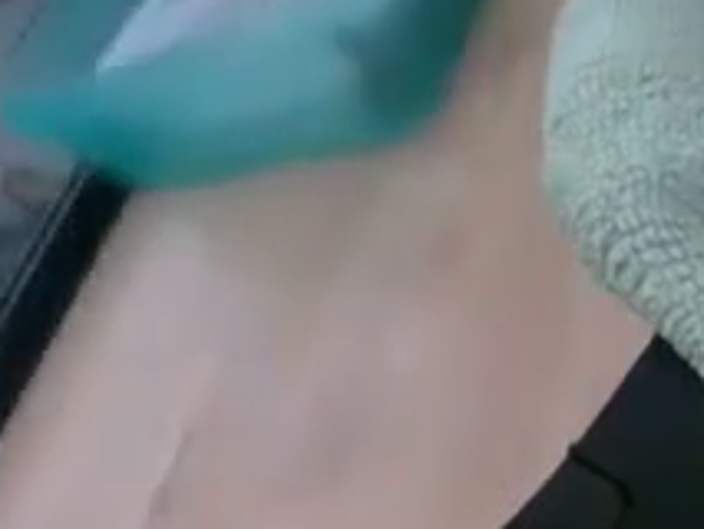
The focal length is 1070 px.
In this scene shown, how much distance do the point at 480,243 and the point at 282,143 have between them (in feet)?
0.37

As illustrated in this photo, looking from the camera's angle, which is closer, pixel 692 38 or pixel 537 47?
pixel 692 38

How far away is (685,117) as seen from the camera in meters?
0.11

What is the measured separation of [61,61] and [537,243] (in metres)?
0.25

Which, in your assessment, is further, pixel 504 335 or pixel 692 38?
pixel 504 335

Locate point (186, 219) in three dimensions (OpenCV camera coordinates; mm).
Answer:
(-60, -18, 439)

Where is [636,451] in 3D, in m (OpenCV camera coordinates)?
(0.020, 0.013, 0.074)

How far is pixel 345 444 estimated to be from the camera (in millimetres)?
301

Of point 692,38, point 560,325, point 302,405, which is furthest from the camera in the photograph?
point 302,405

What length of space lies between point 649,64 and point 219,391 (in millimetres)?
259

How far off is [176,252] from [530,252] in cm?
17.9

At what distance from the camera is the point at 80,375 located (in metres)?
0.43

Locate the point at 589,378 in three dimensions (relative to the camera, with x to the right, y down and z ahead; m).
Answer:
(0.056, 0.027, 0.251)

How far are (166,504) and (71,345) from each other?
12.0 cm

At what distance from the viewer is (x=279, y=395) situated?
335mm

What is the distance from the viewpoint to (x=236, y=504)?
32.1 centimetres

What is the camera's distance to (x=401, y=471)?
280mm

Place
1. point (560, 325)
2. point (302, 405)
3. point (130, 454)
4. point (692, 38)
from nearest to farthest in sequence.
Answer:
point (692, 38) < point (560, 325) < point (302, 405) < point (130, 454)

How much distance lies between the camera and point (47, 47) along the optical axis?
0.47m

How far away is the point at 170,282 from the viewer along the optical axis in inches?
16.62

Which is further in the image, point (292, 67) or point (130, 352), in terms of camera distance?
point (130, 352)

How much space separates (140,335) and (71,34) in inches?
5.46

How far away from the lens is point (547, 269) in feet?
0.92
